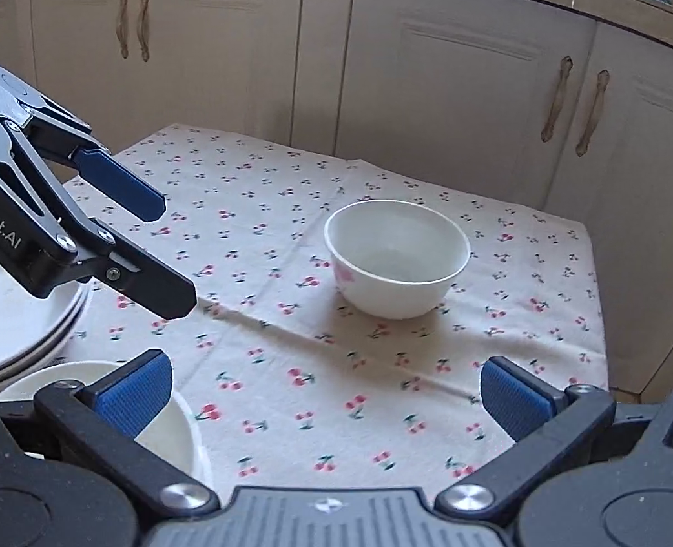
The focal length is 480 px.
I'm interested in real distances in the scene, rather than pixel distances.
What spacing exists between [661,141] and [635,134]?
4.7 cm

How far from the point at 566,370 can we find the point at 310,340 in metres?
0.19

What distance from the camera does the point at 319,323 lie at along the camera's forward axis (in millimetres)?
347

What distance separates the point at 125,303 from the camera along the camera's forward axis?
1.123 ft

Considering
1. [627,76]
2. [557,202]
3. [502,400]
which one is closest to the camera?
[502,400]

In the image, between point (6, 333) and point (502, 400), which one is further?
point (6, 333)

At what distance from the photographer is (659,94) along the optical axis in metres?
0.57

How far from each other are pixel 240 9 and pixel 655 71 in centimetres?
68.8

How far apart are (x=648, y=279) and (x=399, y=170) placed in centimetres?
50.1

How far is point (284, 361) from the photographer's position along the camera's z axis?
0.31m

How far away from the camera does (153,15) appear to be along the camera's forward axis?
78.9 cm

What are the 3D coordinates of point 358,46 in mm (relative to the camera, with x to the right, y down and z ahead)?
(36, -363, 711)

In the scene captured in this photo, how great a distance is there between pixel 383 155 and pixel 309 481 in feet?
2.13

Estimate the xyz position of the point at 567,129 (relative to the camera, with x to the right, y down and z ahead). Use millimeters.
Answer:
(360, -219, 662)

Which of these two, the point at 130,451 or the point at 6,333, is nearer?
the point at 130,451

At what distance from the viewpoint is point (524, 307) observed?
0.38 metres

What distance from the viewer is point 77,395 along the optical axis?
0.09 metres

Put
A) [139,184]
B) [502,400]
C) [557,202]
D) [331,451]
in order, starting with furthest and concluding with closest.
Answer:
[557,202] > [331,451] > [139,184] > [502,400]

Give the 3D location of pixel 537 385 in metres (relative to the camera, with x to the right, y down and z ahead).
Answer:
(0.046, 0.026, 0.102)

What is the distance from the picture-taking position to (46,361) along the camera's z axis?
0.829 ft

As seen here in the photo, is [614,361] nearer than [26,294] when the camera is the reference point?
No

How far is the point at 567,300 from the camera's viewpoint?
0.39 metres

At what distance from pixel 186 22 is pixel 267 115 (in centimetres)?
24.2
